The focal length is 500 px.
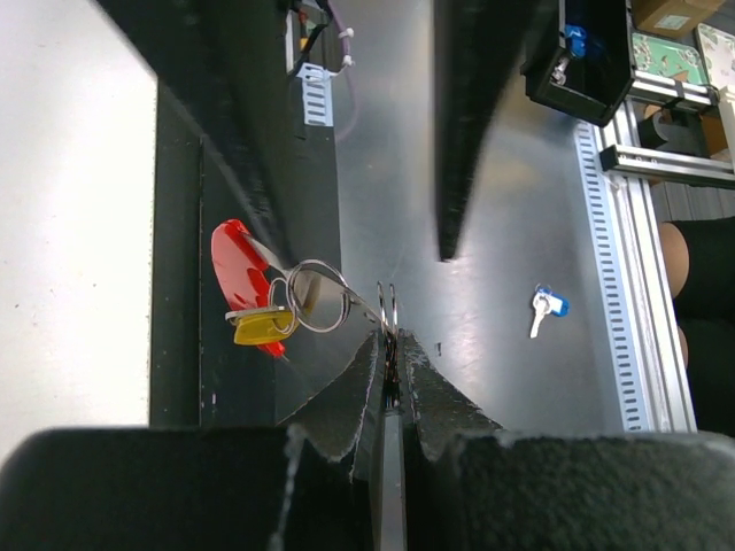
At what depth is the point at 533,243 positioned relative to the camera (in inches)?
22.88

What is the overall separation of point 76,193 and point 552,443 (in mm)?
473

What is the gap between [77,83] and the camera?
0.446 m

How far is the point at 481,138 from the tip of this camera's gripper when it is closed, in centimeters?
7.2

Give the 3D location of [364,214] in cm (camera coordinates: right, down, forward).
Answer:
(-0.2, -6.3, 51.4)

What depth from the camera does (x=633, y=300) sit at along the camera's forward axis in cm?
61.8

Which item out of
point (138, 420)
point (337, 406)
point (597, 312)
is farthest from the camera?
point (597, 312)

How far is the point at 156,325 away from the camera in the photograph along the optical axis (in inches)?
16.61

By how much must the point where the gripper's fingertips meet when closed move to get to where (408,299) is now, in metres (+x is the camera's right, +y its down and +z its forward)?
(0.033, 0.004, 0.358)

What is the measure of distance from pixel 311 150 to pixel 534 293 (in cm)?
29.3

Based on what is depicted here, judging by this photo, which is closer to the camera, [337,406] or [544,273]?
[337,406]

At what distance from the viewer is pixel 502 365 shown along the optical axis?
524mm

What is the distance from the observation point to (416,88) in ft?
1.884

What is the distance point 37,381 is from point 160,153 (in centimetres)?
21.1

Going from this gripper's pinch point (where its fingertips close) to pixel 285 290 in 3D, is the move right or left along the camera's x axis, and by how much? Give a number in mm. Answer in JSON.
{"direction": "left", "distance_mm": 37}

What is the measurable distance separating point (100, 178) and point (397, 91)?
31.7cm

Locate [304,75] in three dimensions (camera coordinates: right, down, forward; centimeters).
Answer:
(-6.4, -20.9, 52.5)

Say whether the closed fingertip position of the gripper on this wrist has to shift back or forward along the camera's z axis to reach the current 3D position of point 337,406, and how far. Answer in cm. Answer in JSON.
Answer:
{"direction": "back", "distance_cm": 6.1}

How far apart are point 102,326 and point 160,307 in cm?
4.4

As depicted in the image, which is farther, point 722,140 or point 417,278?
point 722,140

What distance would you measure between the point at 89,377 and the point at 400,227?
1.011ft

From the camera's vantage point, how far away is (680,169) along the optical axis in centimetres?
68.3

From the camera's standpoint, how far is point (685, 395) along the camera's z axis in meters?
0.608

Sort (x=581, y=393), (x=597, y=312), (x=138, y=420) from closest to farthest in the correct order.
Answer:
(x=138, y=420), (x=581, y=393), (x=597, y=312)

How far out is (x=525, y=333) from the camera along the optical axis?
0.546 metres

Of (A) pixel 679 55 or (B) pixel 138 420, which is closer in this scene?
(B) pixel 138 420

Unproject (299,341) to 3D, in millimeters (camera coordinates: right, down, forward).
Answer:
(-61, 60, 457)
